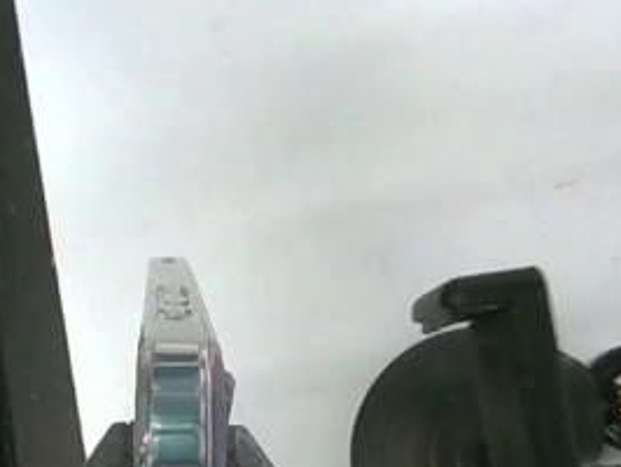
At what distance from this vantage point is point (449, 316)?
222 mm

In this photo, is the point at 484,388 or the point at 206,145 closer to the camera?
the point at 484,388

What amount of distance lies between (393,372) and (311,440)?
46 mm

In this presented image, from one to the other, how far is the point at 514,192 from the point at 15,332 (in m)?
0.236

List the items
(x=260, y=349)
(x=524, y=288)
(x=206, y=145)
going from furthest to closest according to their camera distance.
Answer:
1. (x=206, y=145)
2. (x=260, y=349)
3. (x=524, y=288)

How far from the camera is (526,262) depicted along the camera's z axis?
1.378 feet

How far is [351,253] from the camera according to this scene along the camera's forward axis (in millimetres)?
419

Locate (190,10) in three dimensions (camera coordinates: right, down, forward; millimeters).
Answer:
(-60, -108, 456)

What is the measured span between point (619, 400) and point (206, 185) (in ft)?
0.801

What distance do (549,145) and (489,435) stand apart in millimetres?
228

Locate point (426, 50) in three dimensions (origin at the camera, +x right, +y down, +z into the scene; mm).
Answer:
(53, -85, 452)

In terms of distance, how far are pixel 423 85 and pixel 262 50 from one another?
7.8 cm

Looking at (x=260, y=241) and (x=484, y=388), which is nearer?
(x=484, y=388)

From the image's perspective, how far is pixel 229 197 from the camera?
426 millimetres

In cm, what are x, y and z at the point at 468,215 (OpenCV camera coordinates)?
(6.9, -0.7, 42.6)

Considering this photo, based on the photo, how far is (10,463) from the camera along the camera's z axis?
0.390m

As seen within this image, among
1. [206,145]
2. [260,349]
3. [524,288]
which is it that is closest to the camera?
[524,288]

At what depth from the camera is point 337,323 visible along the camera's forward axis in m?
0.408

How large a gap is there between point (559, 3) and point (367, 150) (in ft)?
0.383

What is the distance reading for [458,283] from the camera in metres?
0.221

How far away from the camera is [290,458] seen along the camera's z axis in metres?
0.388

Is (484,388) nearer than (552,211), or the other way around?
(484,388)

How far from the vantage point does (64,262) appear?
41.4 cm
